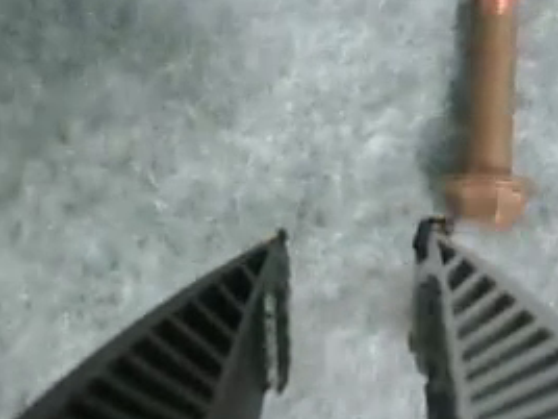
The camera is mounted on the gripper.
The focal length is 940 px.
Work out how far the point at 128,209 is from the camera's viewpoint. Relative to the camera, the point at 128,209 sits at a depth of 8.4in.
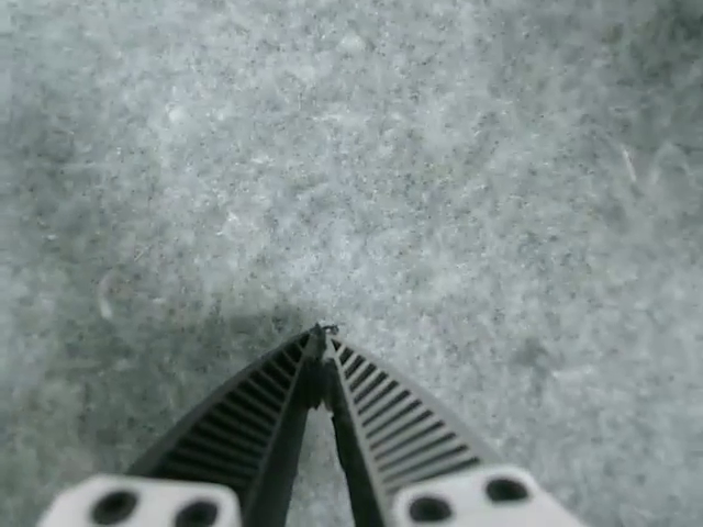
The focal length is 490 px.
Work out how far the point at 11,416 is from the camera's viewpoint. Relative to the camera, the point at 11,416 sits at a depth of 5.6in.
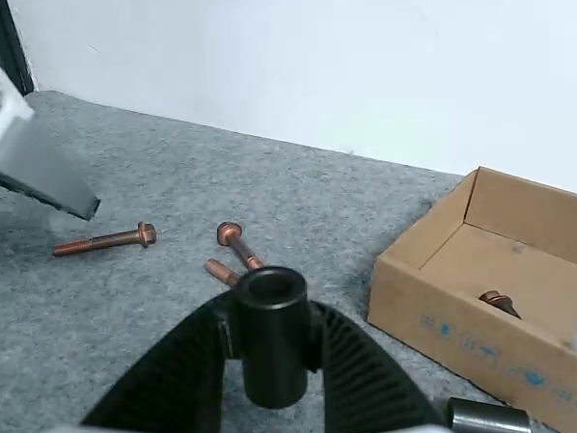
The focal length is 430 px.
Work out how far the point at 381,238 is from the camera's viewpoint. Relative to the camera, the point at 381,238 sits at a depth of 13.7in.
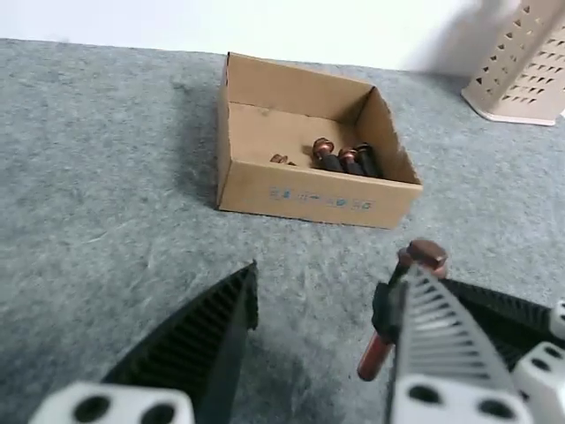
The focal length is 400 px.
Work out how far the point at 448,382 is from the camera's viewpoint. Relative to the camera, the point at 448,382 sits at a depth of 3.3in.
